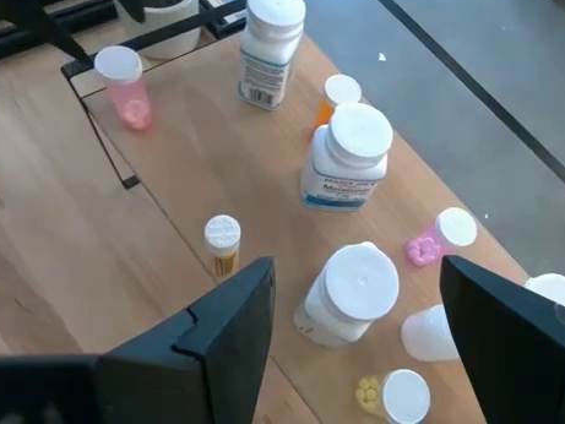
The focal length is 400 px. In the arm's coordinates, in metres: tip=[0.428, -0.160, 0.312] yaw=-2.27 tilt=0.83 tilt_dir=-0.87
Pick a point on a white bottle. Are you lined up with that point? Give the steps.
White bottle: pixel (348, 288)
Where the gripper would land if lowered straight down: (293, 345)
Error right in the picture ~ 0.016 m
Error up in the picture ~ 0.018 m
Picture right, in the arm's axes = (cos(yaw), sin(yaw)) = (cos(-2.27), sin(-2.27)) = (-0.644, -0.765)
Picture up, in the arm's axes = (-sin(yaw), cos(yaw)) = (0.765, -0.644)
Move = error right * picture right + error up * picture up = 0.016 * (-0.644, -0.765) + 0.018 * (0.765, -0.644) = (0.003, -0.024) m
New position = tip + move = (0.428, -0.160) + (0.003, -0.024) = (0.431, -0.184) m
Distance to move = sqrt(0.003**2 + (-0.024)**2) = 0.024 m
Lined up (within 0.02 m)? 0.024 >= 0.02, so no
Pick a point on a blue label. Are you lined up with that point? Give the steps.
Blue label: pixel (337, 194)
Where the gripper would land if lowered straight down: (293, 345)
Error right in the picture ~ 0.022 m
Error up in the picture ~ 0.095 m
Picture right, in the arm's axes = (cos(yaw), sin(yaw)) = (cos(-2.27), sin(-2.27)) = (-0.644, -0.765)
Picture up, in the arm's axes = (-sin(yaw), cos(yaw)) = (0.765, -0.644)
Move = error right * picture right + error up * picture up = 0.022 * (-0.644, -0.765) + 0.095 * (0.765, -0.644) = (0.059, -0.078) m
New position = tip + move = (0.428, -0.160) + (0.059, -0.078) = (0.487, -0.238) m
Distance to move = sqrt(0.059**2 + (-0.078)**2) = 0.098 m
Lined up (within 0.02 m)? 0.098 >= 0.02, so no
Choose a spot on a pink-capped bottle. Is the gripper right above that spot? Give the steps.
Pink-capped bottle: pixel (441, 238)
Where the gripper would land if lowered straight down: (293, 345)
Error right in the picture ~ 0.086 m
Error up in the picture ~ 0.062 m
Picture right, in the arm's axes = (cos(yaw), sin(yaw)) = (cos(-2.27), sin(-2.27)) = (-0.644, -0.765)
Picture up, in the arm's axes = (-sin(yaw), cos(yaw)) = (0.765, -0.644)
Move = error right * picture right + error up * picture up = 0.086 * (-0.644, -0.765) + 0.062 * (0.765, -0.644) = (-0.008, -0.106) m
New position = tip + move = (0.428, -0.160) + (-0.008, -0.106) = (0.420, -0.266) m
Distance to move = sqrt((-0.008)**2 + (-0.106)**2) = 0.106 m
Lined up (within 0.02 m)? 0.106 >= 0.02, so no
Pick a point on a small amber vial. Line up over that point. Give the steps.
Small amber vial: pixel (221, 243)
Where the gripper would land if lowered straight down: (293, 345)
Error right in the picture ~ -0.048 m
Error up in the picture ~ 0.040 m
Picture right, in the arm's axes = (cos(yaw), sin(yaw)) = (cos(-2.27), sin(-2.27)) = (-0.644, -0.765)
Picture up, in the arm's axes = (-sin(yaw), cos(yaw)) = (0.765, -0.644)
Move = error right * picture right + error up * picture up = -0.048 * (-0.644, -0.765) + 0.040 * (0.765, -0.644) = (0.062, 0.011) m
New position = tip + move = (0.428, -0.160) + (0.062, 0.011) = (0.490, -0.149) m
Distance to move = sqrt(0.062**2 + 0.011**2) = 0.063 m
Lined up before the move (within 0.02 m)? 0.063 >= 0.02, so no
